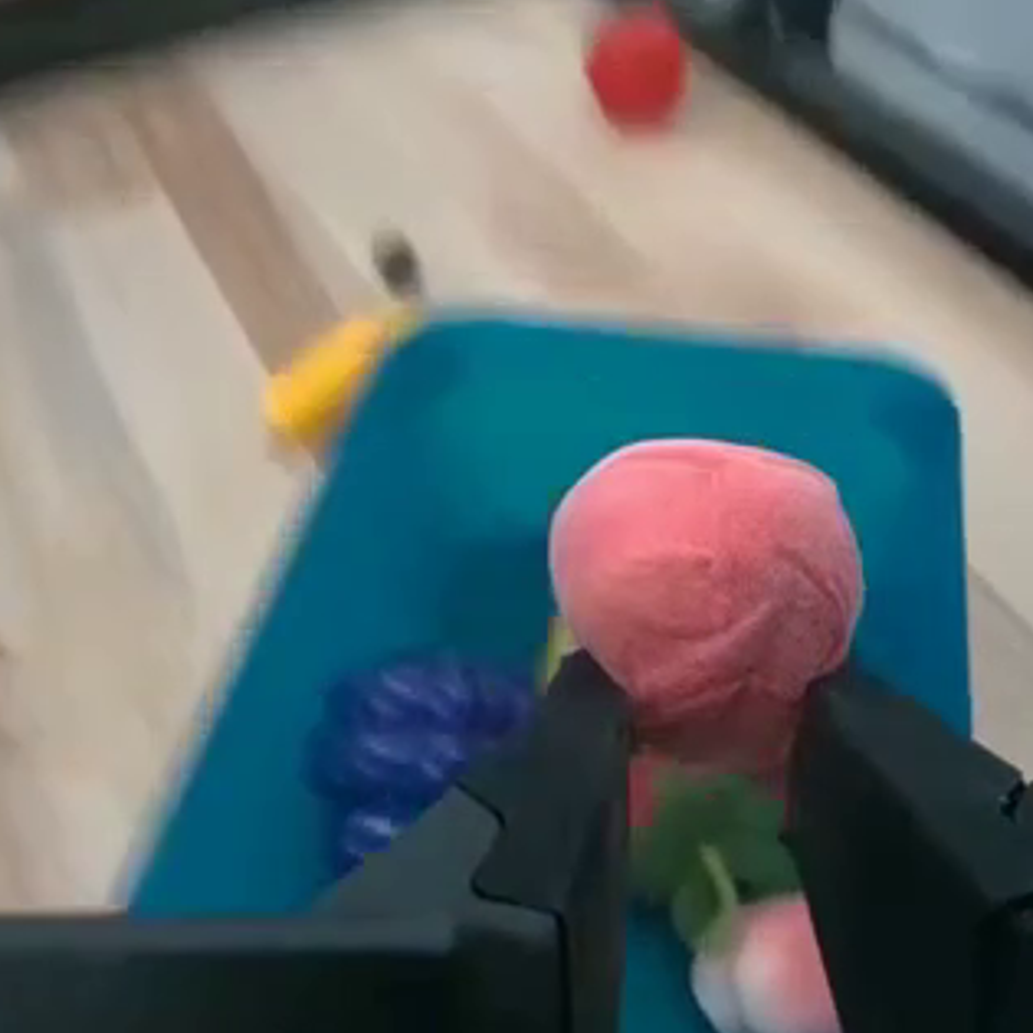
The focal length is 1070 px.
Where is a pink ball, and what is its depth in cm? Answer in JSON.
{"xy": [706, 562], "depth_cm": 9.9}
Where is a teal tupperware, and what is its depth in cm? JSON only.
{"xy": [503, 401], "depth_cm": 25.9}
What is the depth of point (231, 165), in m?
0.41
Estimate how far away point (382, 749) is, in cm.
19.7
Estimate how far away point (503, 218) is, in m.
0.38
